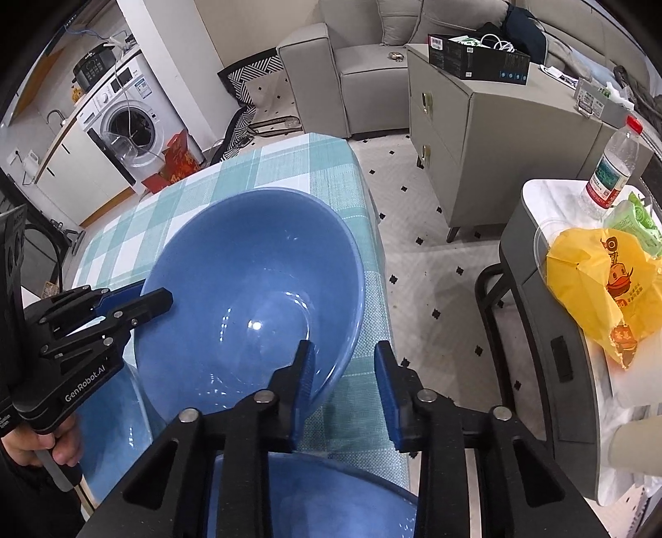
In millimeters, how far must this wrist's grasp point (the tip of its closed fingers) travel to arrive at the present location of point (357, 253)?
54

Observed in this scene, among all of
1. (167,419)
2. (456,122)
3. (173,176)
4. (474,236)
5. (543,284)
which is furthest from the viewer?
(173,176)

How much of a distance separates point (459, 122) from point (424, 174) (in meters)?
0.496

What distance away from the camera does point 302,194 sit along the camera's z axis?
0.157 metres

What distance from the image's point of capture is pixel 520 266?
0.389 m

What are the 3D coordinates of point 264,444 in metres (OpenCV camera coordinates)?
(-0.023, 0.047, 0.062)

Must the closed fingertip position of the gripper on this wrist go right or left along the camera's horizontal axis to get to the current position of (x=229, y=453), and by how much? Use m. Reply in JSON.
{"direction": "left", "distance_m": 0.031}

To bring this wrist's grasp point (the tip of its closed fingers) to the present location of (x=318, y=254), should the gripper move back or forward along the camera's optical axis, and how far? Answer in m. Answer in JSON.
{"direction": "forward", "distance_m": 0.040}

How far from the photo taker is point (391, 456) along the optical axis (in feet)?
0.507

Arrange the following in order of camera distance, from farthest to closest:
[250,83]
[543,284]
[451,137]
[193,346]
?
[250,83] > [451,137] > [543,284] > [193,346]

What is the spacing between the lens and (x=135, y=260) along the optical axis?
0.304 meters

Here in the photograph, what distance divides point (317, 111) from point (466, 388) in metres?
1.083

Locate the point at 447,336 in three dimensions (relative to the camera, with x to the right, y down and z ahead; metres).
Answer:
(0.270, 0.128, 0.608)

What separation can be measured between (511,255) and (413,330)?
315 millimetres

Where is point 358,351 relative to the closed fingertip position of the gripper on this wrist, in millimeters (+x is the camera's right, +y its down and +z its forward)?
(11, 14, 65)

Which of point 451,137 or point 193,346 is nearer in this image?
point 193,346

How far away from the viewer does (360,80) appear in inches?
27.73

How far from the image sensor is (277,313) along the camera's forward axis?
19.9cm

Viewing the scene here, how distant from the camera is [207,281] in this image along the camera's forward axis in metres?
0.190

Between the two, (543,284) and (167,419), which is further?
(543,284)

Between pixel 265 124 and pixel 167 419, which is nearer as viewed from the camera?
pixel 167 419

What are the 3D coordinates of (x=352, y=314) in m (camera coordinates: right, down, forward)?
(0.004, 0.013, 0.120)

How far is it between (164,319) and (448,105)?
0.568m

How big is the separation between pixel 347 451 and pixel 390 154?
1025 mm

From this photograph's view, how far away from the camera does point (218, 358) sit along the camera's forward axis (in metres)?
0.182

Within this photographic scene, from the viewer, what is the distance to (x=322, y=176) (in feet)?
0.937

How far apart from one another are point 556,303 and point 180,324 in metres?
0.474
